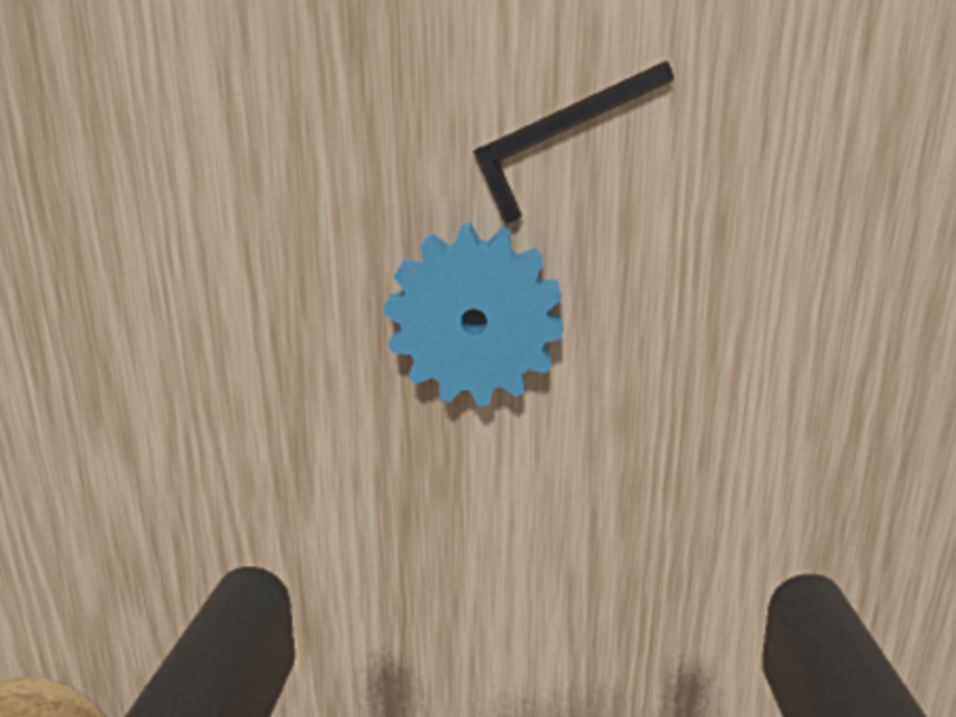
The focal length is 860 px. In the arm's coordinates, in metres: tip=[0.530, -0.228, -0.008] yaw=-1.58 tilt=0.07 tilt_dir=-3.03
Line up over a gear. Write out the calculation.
Gear: pixel (461, 338)
Spot straight below the gripper: (527, 406)
Gap right in the picture: about -0.015 m
Gap up in the picture: about 0.020 m
Picture right, in the arm's axes = (cos(yaw), sin(yaw)) = (cos(-1.58), sin(-1.58)) = (-0.009, -1.000)
Picture up, in the arm's axes = (-sin(yaw), cos(yaw)) = (1.000, -0.009)
Move = gap right * picture right + gap up * picture up = -0.015 * (-0.009, -1.000) + 0.020 * (1.000, -0.009) = (0.020, 0.015) m
New position = tip + move = (0.530, -0.228) + (0.020, 0.015) = (0.550, -0.213) m
Length of the move = sqrt(0.020^2 + 0.015^2) = 0.025 m
Lined up before moving (within 0.02 m)? 0.025 >= 0.02, so no
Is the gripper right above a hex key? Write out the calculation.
Hex key: pixel (558, 126)
Spot straight below the gripper: (527, 406)
Gap right in the picture: about 0.005 m
Gap up in the picture: about 0.065 m
Picture right, in the arm's axes = (cos(yaw), sin(yaw)) = (cos(-1.58), sin(-1.58)) = (-0.009, -1.000)
Picture up, in the arm's axes = (-sin(yaw), cos(yaw)) = (1.000, -0.009)
Move = gap right * picture right + gap up * picture up = 0.005 * (-0.009, -1.000) + 0.065 * (1.000, -0.009) = (0.065, -0.006) m
New position = tip + move = (0.530, -0.228) + (0.065, -0.006) = (0.595, -0.234) m
Length of the move = sqrt(0.065^2 + (-0.006)^2) = 0.065 m
Lined up (within 0.02 m)? 0.065 >= 0.02, so no
